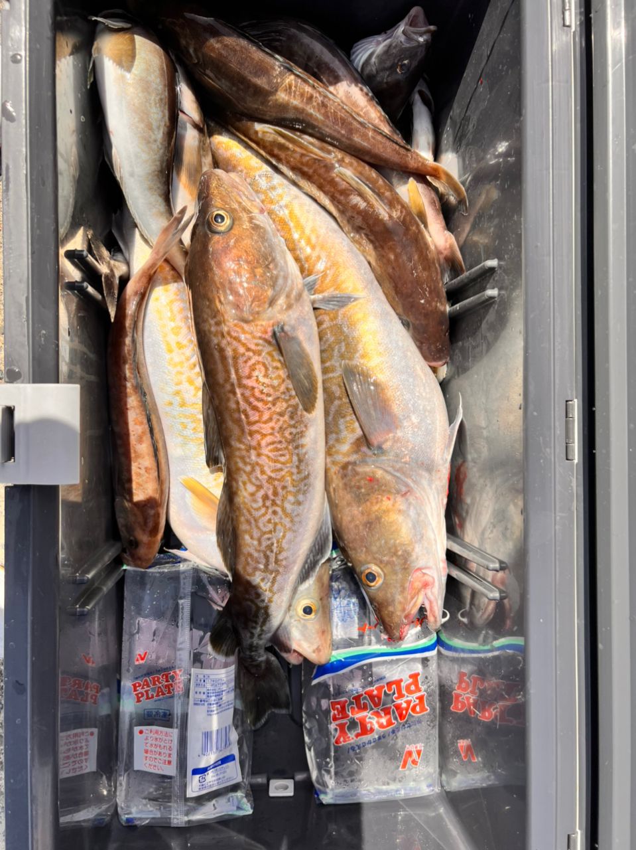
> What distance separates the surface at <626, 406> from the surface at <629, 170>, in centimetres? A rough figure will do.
16 centimetres.
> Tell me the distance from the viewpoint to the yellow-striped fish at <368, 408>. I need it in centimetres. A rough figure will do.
52 centimetres.
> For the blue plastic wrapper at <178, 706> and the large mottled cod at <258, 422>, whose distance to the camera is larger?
The blue plastic wrapper.
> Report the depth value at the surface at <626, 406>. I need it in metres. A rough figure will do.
0.43 metres.
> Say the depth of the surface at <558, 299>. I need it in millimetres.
441 millimetres.
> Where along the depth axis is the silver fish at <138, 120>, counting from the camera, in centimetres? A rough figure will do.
51 centimetres.
